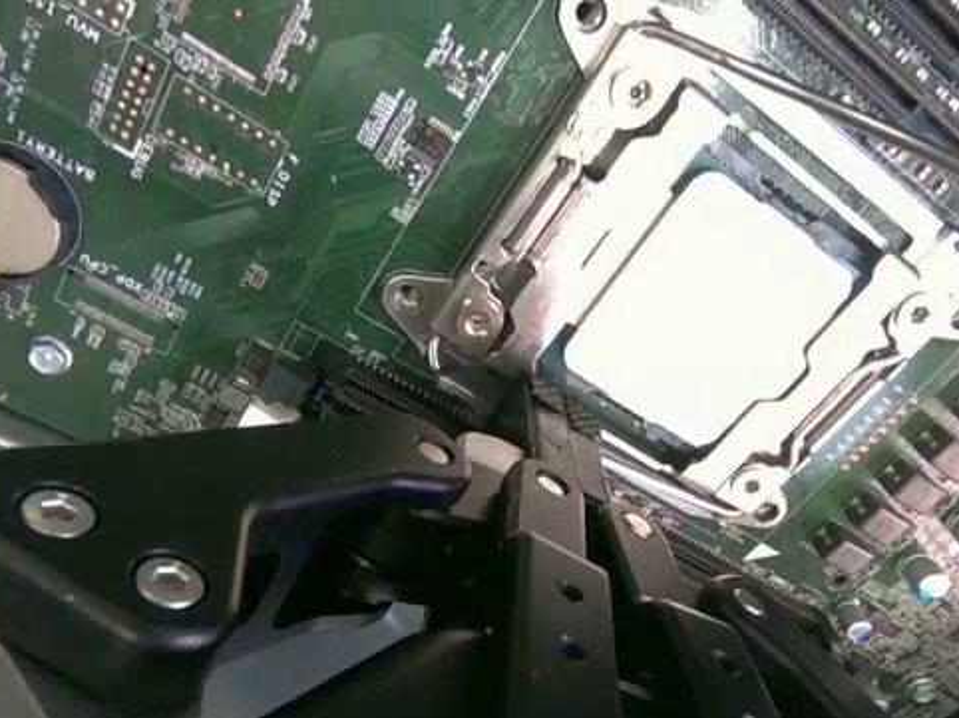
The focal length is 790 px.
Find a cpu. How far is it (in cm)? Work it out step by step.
Pixel: (709, 299)
Opposite edges: (641, 414), (786, 220)
Size in the image = √((786 - 641)² + (414 - 220)²) = 242 px
Physical size ≈ 4.4 cm
Depth = focal length · physical size / size in the image = 790 · 4.4 / 242 = 14.4 cm
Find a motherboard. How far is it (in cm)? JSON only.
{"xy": [249, 217], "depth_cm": 14.0}
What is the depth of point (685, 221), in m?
0.14
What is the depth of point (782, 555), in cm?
19.0
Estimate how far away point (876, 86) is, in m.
0.13
